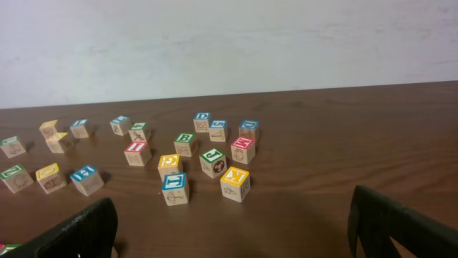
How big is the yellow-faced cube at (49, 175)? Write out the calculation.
Real span ≈ 4.1 cm
Opposite edges: (45, 167), (57, 190)
Apparent span = √((57 − 45)² + (190 − 167)²) = 26 px
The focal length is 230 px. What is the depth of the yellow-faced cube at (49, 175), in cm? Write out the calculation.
Depth = focal length × real span / apparent span = 230 × 4.1 / 26 = 36.3 cm
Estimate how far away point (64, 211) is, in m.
0.329
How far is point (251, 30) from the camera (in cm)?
54.4
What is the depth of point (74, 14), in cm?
55.6
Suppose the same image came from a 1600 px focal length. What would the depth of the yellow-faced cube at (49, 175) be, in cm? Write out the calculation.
Depth = focal length × real span / apparent span = 1600 × 4.1 / 26 = 252.3 cm
